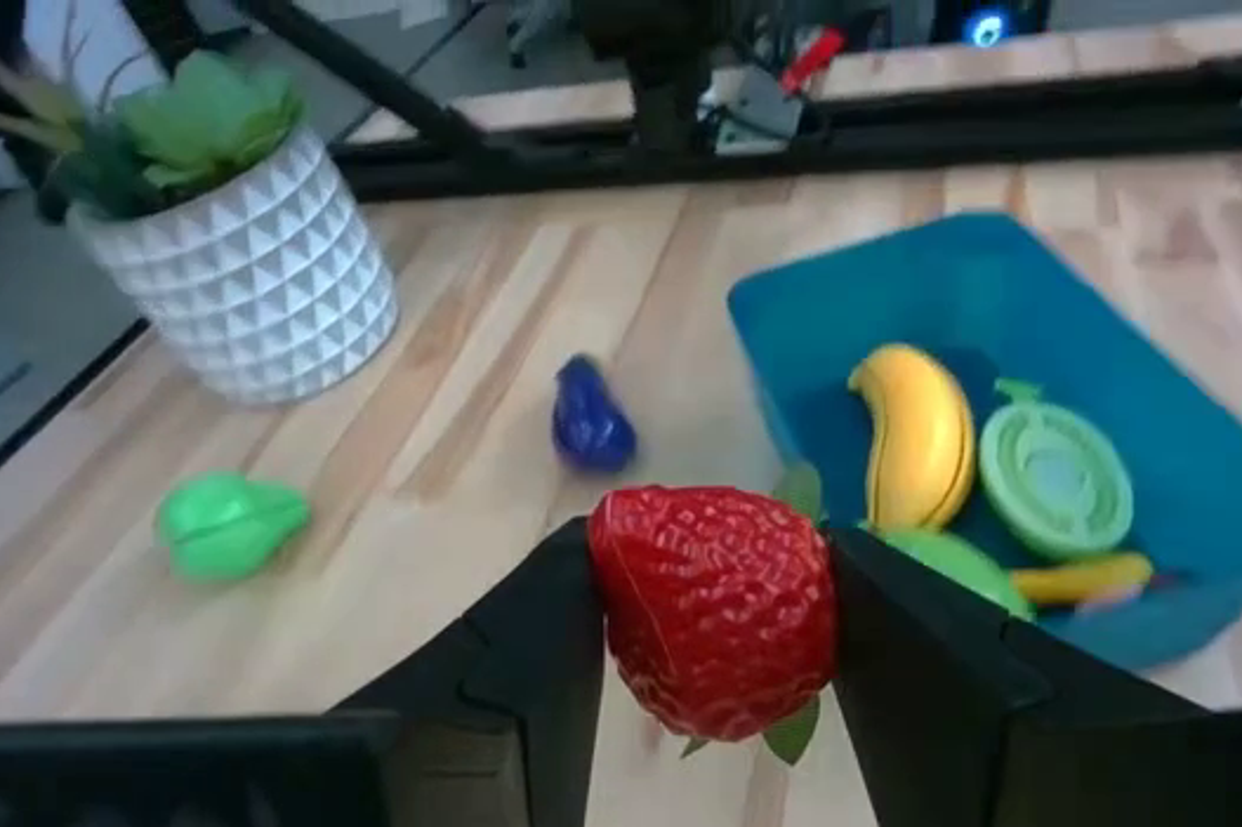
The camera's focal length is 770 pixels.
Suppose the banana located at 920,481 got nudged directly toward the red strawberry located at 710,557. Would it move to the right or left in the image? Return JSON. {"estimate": "left"}
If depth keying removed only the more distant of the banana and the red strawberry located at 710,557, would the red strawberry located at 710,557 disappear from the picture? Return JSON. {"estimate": "no"}
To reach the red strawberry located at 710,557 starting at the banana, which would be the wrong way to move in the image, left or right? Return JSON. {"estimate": "right"}
